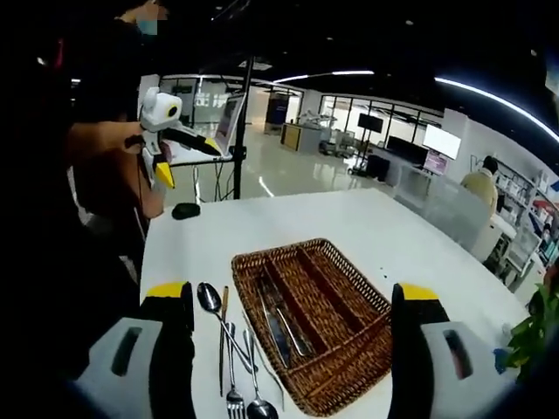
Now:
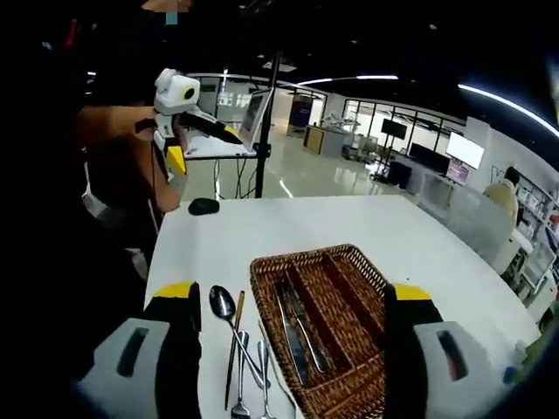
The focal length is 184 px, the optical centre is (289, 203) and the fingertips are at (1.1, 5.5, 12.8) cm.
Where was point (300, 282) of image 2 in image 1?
[276, 274]
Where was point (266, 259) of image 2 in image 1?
[245, 256]
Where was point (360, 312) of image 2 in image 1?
[334, 299]
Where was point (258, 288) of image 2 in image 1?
[239, 281]
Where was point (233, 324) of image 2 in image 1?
[220, 316]
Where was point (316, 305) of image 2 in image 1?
[292, 294]
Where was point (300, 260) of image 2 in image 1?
[276, 255]
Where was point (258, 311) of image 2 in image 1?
[241, 302]
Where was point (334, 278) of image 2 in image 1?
[309, 270]
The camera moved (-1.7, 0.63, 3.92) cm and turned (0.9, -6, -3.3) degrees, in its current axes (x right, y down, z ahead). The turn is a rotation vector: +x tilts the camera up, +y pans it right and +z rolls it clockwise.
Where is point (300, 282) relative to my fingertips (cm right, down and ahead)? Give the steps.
Match in image 1: (276, 274)
Lens distortion: small
With the camera's turn undone = (276, 274) rotated by (-0.9, 6, 3.3) degrees = (291, 277)
Disparity in x = 291 - 300 = -9 px, too small to triangulate
Depth ≈ 32.4 cm
Right of the camera ≈ 1.9 cm
Down from the camera ≈ 14.9 cm
From the fingertips = (right, down, depth) - fingertips = (1.9, 14.9, 32.4) - (1.1, 5.5, 12.8) = (0.8, 9.4, 19.6) cm
Would the fingertips close on that exact spot? no
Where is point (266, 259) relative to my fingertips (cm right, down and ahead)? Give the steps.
Match in image 1: (245, 256)
Lens distortion: small
With the camera's turn undone = (245, 256) rotated by (-0.9, 6, 3.3) degrees = (262, 256)
Disparity in x = 262 - 266 = -4 px, too small to triangulate
Depth ≈ 34.2 cm
Right of the camera ≈ -4.4 cm
Down from the camera ≈ 10.9 cm
From the fingertips = (right, down, depth) - fingertips = (-4.4, 10.9, 34.2) - (1.1, 5.5, 12.8) = (-5.5, 5.4, 21.4) cm
Would the fingertips close on that exact spot? no
